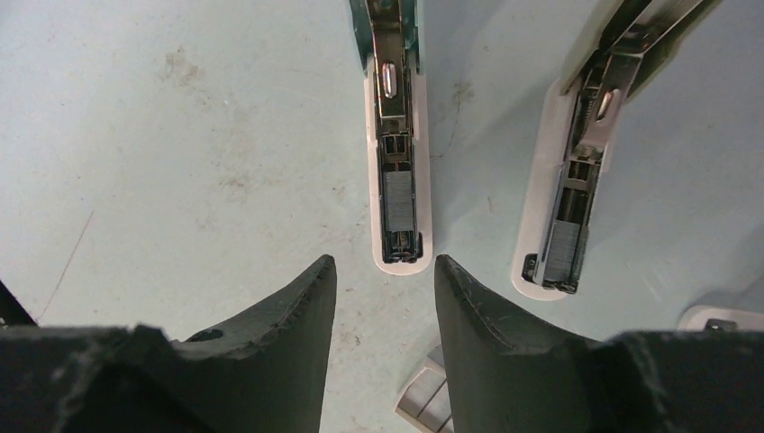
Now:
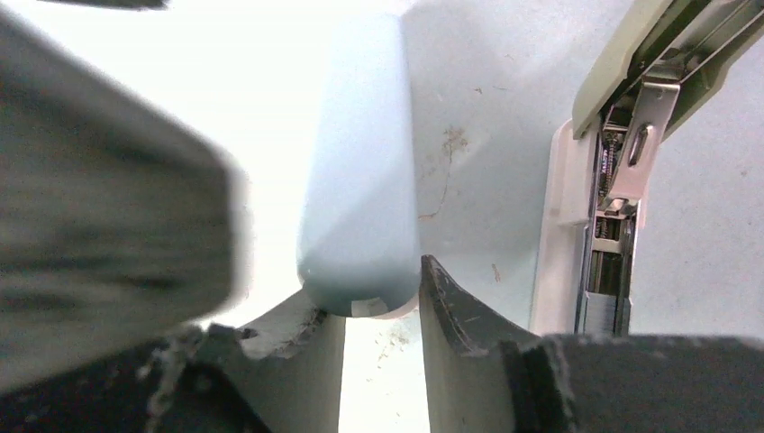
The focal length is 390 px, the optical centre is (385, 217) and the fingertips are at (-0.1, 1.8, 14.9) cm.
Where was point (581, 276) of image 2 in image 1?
[553, 208]
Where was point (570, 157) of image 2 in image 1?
[555, 110]
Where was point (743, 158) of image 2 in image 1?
[712, 112]
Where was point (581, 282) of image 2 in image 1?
[552, 213]
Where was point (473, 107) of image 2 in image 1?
[480, 63]
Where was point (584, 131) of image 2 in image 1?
[567, 89]
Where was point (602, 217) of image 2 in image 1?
[575, 161]
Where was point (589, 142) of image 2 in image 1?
[570, 98]
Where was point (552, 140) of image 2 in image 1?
[545, 94]
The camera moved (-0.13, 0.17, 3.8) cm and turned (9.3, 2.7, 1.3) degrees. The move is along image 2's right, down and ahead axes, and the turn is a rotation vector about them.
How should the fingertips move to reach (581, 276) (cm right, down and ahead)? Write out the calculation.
Match in image 1: (553, 208)
Lens distortion: small
Without the rotation = (553, 208) rotated by (-9.3, -2.7, -1.3) degrees = (533, 268)
Disparity in x = 533 − 581 = -48 px
Pixels from centre = 533 − 385 = 148 px
Depth = (focal length × move right − pixels from centre × move ahead) ÷ disparity = (390 × (-0.13) − 148 × 3.8) ÷ (-48) = (-50.7 − 562.4) ÷ (-48) = -613.1 ÷ (-48) = 12.8 cm
Right of the camera = (x − centre x) × depth ÷ focal length = (581 − 385) × 12.8 ÷ 390 = 6.4 cm
Down from the camera = (y − centre y) × depth ÷ focal length = (276 − 217) × 12.8 ÷ 390 = 1.9 cm
From the fingertips = (right, down, depth) − fingertips = (6.4, 1.9, 12.8) − (-0.1, 1.8, 14.9) = (6.5, 0.1, -2.1) cm
Between the fingers? no
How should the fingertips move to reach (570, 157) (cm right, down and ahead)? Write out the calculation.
Match in image 1: (555, 110)
Lens distortion: small
Without the rotation = (555, 110) rotated by (-9.3, -2.7, -1.3) degrees = (527, 174)
Disparity in x = 527 − 570 = -43 px
Pixels from centre = 527 − 385 = 142 px
Depth = (focal length × move right − pixels from centre × move ahead) ÷ disparity = (390 × (-0.13) − 142 × 3.8) ÷ (-43) = (-50.7 − 539.6) ÷ (-43) = -590.3 ÷ (-43) = 13.7 cm
Right of the camera = (x − centre x) × depth ÷ focal length = (570 − 385) × 13.7 ÷ 390 = 6.5 cm
Down from the camera = (y − centre y) × depth ÷ focal length = (157 − 217) × 13.7 ÷ 390 = -2.1 cm
From the fingertips = (right, down, depth) − fingertips = (6.5, -2.1, 13.7) − (-0.1, 1.8, 14.9) = (6.6, -3.9, -1.2) cm
Between the fingers? no
